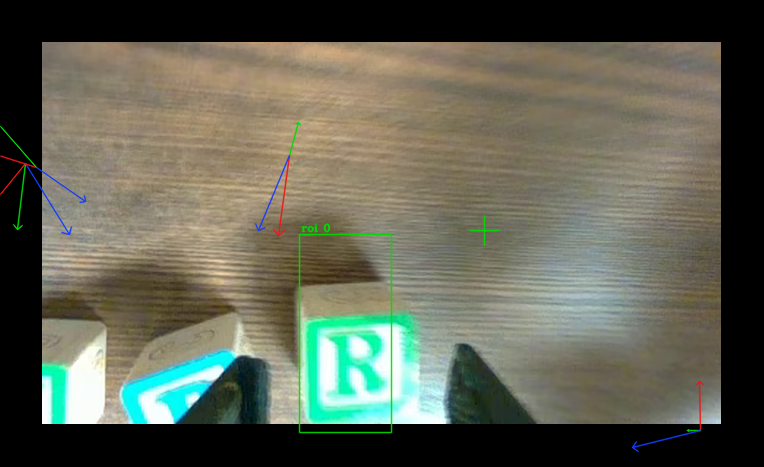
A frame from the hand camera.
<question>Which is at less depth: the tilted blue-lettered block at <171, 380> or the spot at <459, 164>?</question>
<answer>the tilted blue-lettered block at <171, 380></answer>
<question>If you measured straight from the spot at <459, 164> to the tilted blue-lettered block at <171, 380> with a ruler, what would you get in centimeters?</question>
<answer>10.9cm</answer>
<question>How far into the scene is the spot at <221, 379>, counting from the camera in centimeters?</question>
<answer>8.3cm</answer>
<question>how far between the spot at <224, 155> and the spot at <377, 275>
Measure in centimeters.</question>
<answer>6.3cm</answer>
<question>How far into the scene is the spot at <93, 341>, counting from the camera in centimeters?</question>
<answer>12.9cm</answer>
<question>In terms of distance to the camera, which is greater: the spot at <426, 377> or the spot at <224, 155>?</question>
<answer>the spot at <426, 377></answer>
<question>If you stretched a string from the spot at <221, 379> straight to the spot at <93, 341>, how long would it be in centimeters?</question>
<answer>7.1cm</answer>
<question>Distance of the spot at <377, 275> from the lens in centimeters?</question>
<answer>15.9cm</answer>
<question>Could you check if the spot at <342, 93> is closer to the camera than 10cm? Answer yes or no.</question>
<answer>no</answer>
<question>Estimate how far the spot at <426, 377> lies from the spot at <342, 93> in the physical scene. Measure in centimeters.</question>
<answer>10.0cm</answer>
